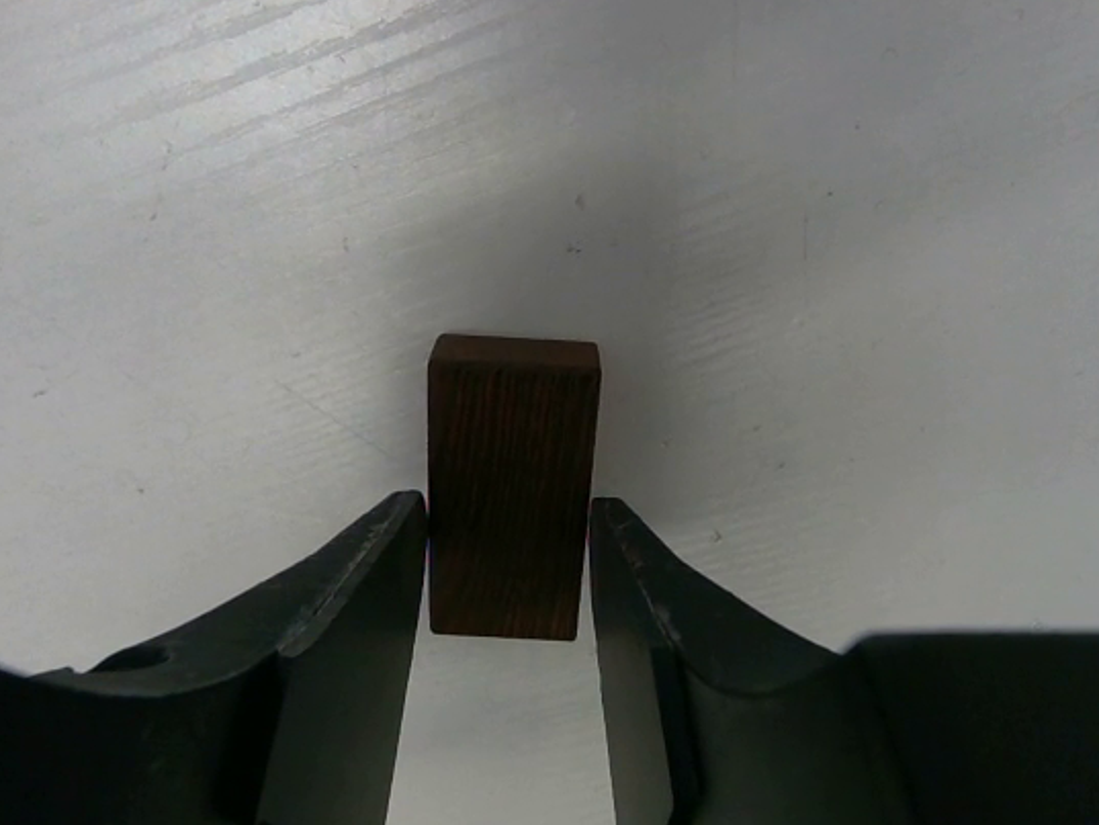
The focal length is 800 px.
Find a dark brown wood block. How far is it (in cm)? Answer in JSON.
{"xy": [510, 402], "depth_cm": 13.4}
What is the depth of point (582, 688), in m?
0.184
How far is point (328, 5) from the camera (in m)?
0.123
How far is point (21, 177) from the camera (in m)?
0.135
